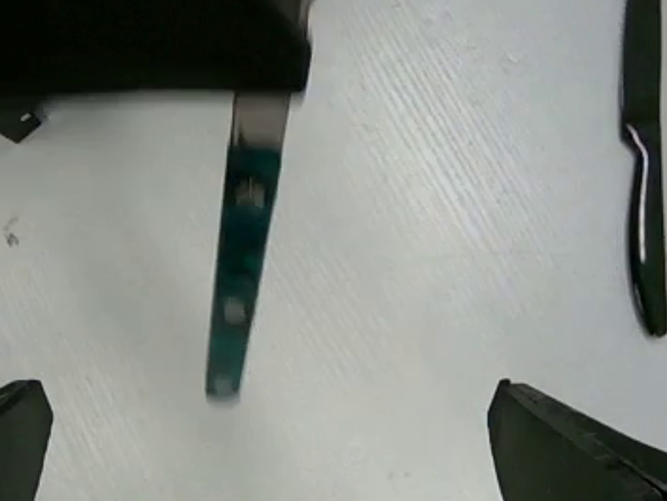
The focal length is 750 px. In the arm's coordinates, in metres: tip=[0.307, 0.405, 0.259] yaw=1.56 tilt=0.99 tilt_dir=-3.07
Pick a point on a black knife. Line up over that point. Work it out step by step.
Black knife: at (641, 27)
Spot straight below the gripper: (332, 393)
Error right in the image ≈ 0.165 m
Error up in the image ≈ 0.187 m
Image right, in the arm's axes = (cos(yaw), sin(yaw)) = (cos(1.56), sin(1.56)) = (0.011, 1.000)
Image up, in the arm's axes = (-sin(yaw), cos(yaw)) = (-1.000, 0.011)
Move = error right · image right + error up · image up = 0.165 · (0.011, 1.000) + 0.187 · (-1.000, 0.011) = (-0.185, 0.167) m
Target = tip + move = (0.307, 0.405) + (-0.185, 0.167) = (0.122, 0.572) m
Distance to move = √((-0.185)² + 0.167²) = 0.249 m
Lined up before the move (within 0.02 m)? 0.249 ≥ 0.02, so no
